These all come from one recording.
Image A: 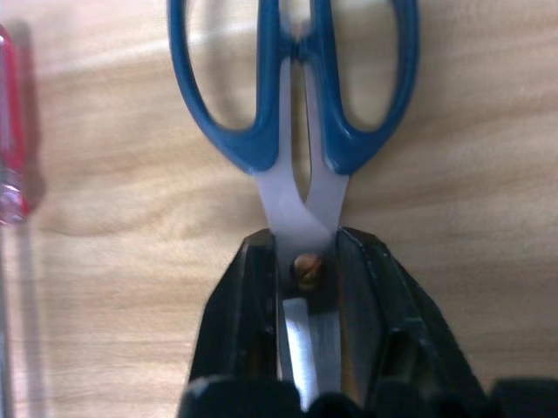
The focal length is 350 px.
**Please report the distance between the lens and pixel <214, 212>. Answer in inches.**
4.6

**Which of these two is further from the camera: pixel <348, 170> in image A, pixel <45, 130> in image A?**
pixel <45, 130> in image A

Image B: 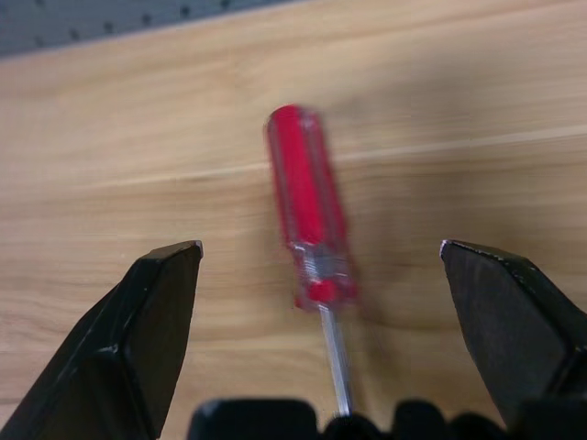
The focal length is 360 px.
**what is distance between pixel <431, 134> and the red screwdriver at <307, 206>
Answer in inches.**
2.5

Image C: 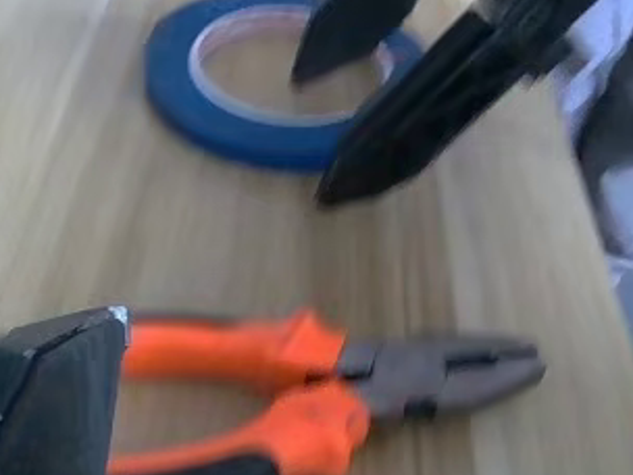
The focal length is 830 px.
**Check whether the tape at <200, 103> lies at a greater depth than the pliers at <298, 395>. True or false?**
true

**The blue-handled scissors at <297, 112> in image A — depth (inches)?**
4.4

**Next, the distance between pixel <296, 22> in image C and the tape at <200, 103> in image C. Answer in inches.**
3.2

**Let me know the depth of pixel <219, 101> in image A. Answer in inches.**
4.9

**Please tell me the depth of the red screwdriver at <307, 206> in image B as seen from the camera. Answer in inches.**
5.3

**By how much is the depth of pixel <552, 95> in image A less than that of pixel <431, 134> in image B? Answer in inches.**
1.8

